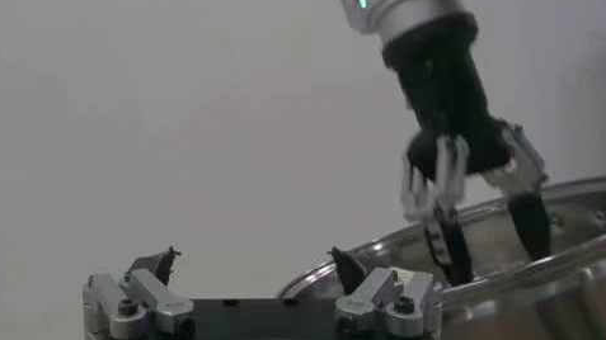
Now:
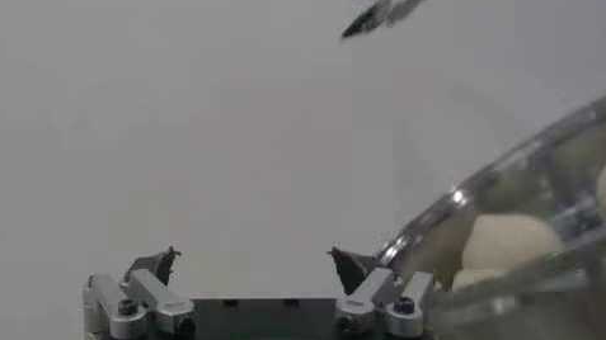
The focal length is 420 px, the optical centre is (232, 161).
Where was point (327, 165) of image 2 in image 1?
[274, 192]
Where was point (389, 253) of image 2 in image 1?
[308, 279]
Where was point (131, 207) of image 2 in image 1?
[83, 180]
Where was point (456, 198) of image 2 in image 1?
[376, 248]
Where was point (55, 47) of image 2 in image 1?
[53, 9]
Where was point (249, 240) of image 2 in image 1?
[186, 241]
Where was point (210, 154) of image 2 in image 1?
[172, 152]
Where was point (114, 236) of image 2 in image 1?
[58, 203]
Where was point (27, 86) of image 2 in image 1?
[14, 37]
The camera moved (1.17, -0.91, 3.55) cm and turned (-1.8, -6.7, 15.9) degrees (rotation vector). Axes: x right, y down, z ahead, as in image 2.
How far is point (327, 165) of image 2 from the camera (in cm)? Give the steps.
Match in image 1: (274, 192)
Lens distortion: small
With the camera's turn undone = (274, 192) rotated by (1.8, 6.7, -15.9) degrees = (329, 160)
Disparity in y = 160 − 165 = -5 px, too small to triangulate
Estimated depth ≈ 62.8 cm
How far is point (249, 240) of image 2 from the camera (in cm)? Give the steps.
Match in image 1: (186, 241)
Lens distortion: small
With the camera's turn undone = (186, 241) rotated by (1.8, 6.7, -15.9) degrees = (256, 230)
Disparity in y = 230 − 240 = -10 px
Pixels from centre = 230 − 161 = 69 px
Depth = (focal length × move down − pixels from centre × move ahead) / disparity = (420 × (-0.91) − 69 × 3.55) / (-10) = (-382.2 − 244.95) / (-10) = -627.15 / (-10) = 62.7 cm
